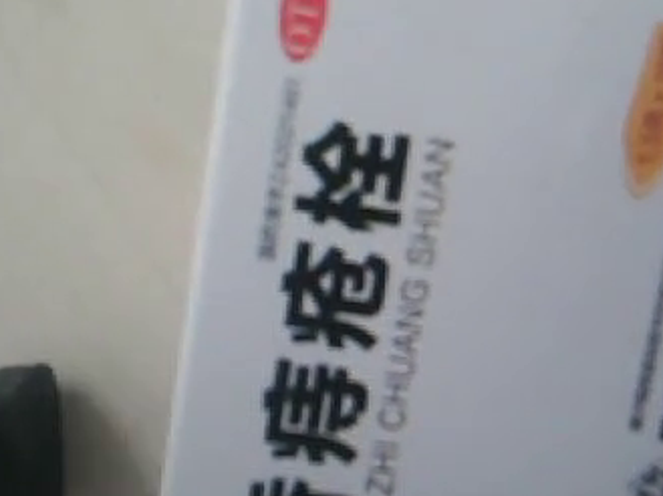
(1) The box at (522, 128) — left of the gripper or not? (Y/N)
Solution: N.
